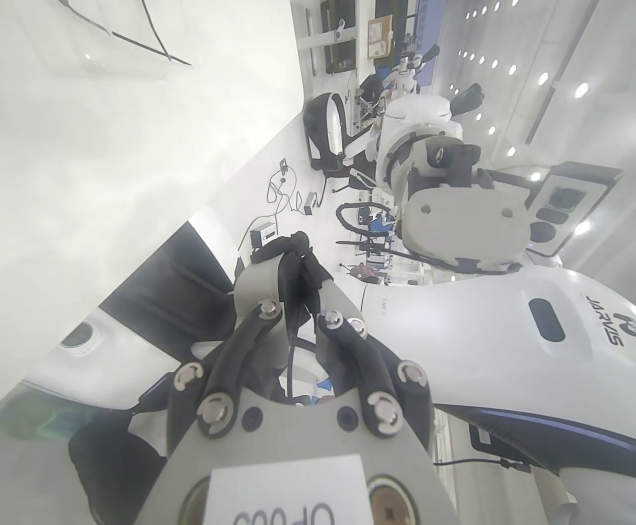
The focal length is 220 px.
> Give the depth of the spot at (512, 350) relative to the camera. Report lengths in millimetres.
Depth: 315 millimetres.
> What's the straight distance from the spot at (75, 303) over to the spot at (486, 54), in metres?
About 7.227 metres apart.
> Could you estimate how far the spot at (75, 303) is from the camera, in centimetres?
The depth is 19.7 centimetres.
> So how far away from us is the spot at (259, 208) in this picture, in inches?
About 62.4 inches.
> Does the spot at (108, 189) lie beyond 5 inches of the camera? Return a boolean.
true
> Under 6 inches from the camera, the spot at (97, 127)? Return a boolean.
false
